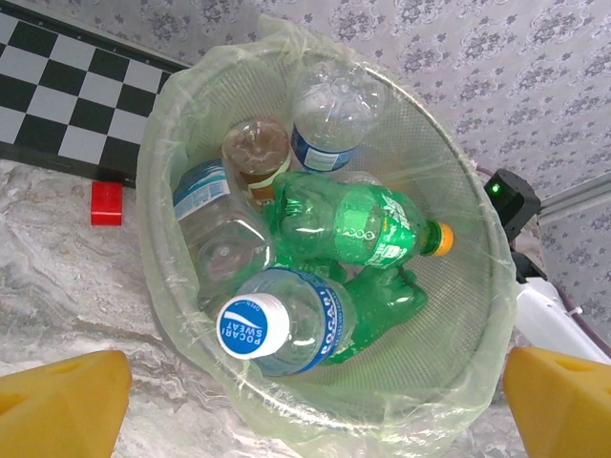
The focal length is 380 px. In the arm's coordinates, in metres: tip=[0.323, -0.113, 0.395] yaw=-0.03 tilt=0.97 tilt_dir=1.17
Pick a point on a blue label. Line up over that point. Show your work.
Blue label: at (242, 324)
Going straight down, the gripper lands at: (214, 383)
Error right in the image ~ 0.006 m
Error up in the image ~ 0.025 m
Image right, in the arm's axes = (cos(yaw), sin(yaw)) = (cos(-0.03), sin(-0.03)) = (1.000, -0.030)
Image up, in the arm's axes = (-sin(yaw), cos(yaw)) = (0.030, 1.000)
Move = error right * image right + error up * image up = 0.006 * (1.000, -0.030) + 0.025 * (0.030, 1.000) = (0.007, 0.025) m
New position = tip + move = (0.323, -0.113) + (0.007, 0.025) = (0.330, -0.088) m
Distance to move = sqrt(0.007**2 + 0.025**2) = 0.026 m
Lined up before the move (within 0.02 m)? 0.026 >= 0.02, so no
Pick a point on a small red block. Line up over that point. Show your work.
Small red block: at (107, 195)
Going straight down, the gripper lands at: (214, 383)
Error right in the image ~ -0.086 m
Error up in the image ~ 0.209 m
Image right, in the arm's axes = (cos(yaw), sin(yaw)) = (cos(-0.03), sin(-0.03)) = (1.000, -0.030)
Image up, in the arm's axes = (-sin(yaw), cos(yaw)) = (0.030, 1.000)
Move = error right * image right + error up * image up = -0.086 * (1.000, -0.030) + 0.209 * (0.030, 1.000) = (-0.080, 0.212) m
New position = tip + move = (0.323, -0.113) + (-0.080, 0.212) = (0.243, 0.099) m
Distance to move = sqrt((-0.080)**2 + 0.212**2) = 0.227 m
Lined up before the move (within 0.02 m)? 0.227 >= 0.02, so no
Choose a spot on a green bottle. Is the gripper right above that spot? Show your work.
Green bottle: at (364, 224)
Going straight down, the gripper lands at: (214, 383)
Error right in the image ~ 0.094 m
Error up in the image ~ 0.106 m
Image right, in the arm's axes = (cos(yaw), sin(yaw)) = (cos(-0.03), sin(-0.03)) = (1.000, -0.030)
Image up, in the arm's axes = (-sin(yaw), cos(yaw)) = (0.030, 1.000)
Move = error right * image right + error up * image up = 0.094 * (1.000, -0.030) + 0.106 * (0.030, 1.000) = (0.097, 0.103) m
New position = tip + move = (0.323, -0.113) + (0.097, 0.103) = (0.420, -0.010) m
Distance to move = sqrt(0.097**2 + 0.103**2) = 0.141 m
Lined up (within 0.02 m)? 0.141 >= 0.02, so no
